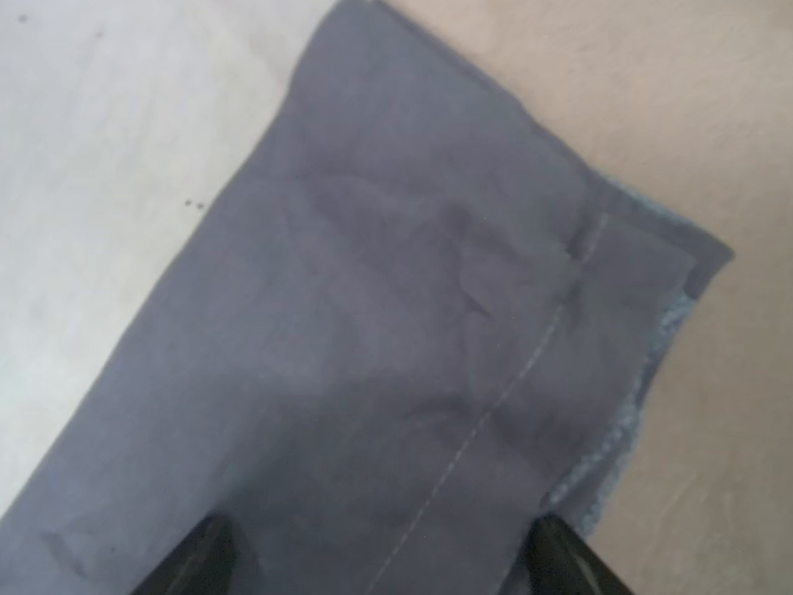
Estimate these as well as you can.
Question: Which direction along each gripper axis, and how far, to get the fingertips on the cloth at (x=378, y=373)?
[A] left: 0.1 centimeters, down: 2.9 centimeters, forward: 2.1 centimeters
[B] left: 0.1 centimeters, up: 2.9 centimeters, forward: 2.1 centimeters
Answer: [B] left: 0.1 centimeters, up: 2.9 centimeters, forward: 2.1 centimeters

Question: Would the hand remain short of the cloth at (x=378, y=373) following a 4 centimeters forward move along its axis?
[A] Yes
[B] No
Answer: [B] No

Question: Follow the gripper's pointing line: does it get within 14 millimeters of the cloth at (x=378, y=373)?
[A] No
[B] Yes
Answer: [A] No

